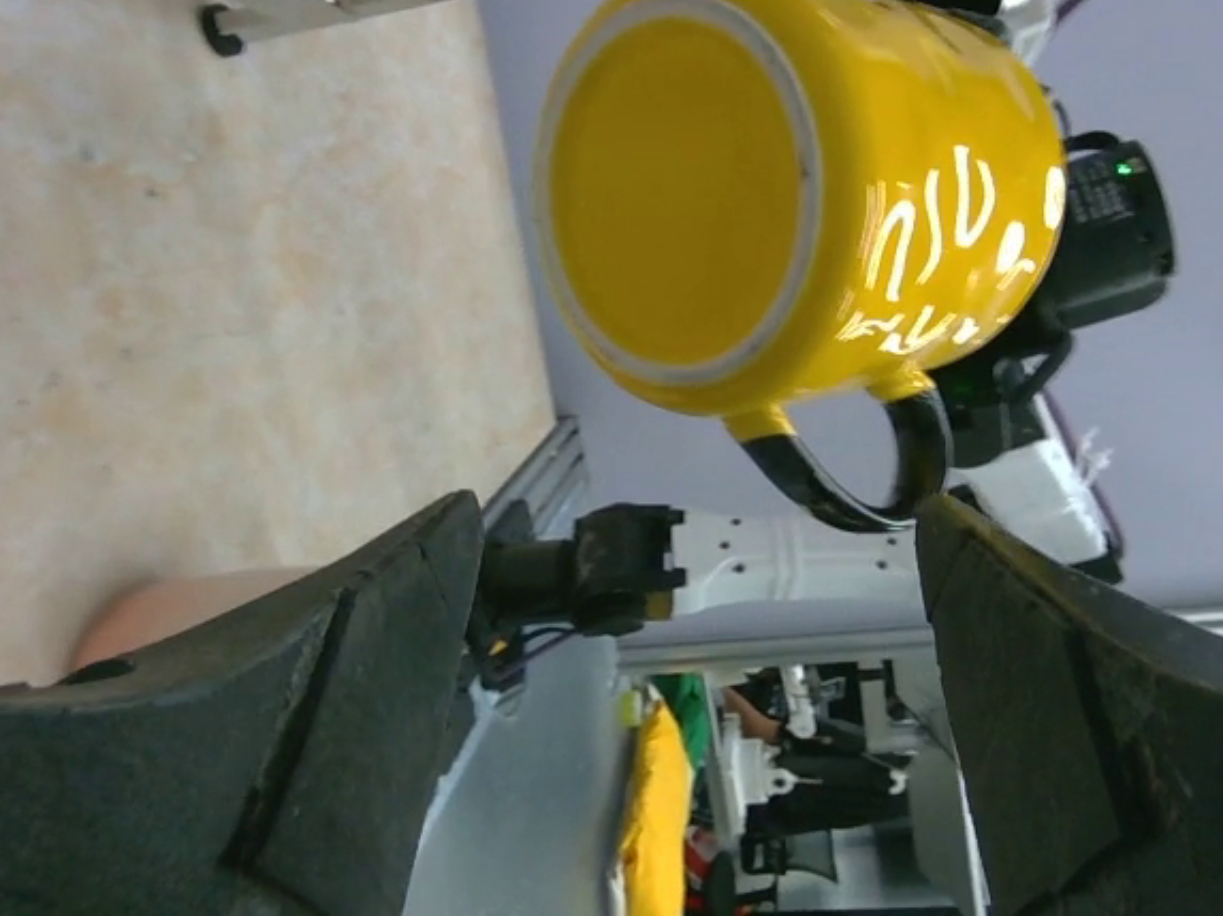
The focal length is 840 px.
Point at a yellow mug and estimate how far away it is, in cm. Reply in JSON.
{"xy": [799, 178], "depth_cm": 12.9}
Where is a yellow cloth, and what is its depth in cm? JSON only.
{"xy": [662, 778], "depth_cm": 98.1}
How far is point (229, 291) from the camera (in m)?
0.386
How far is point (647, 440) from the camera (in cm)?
92.2
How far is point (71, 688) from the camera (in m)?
0.066
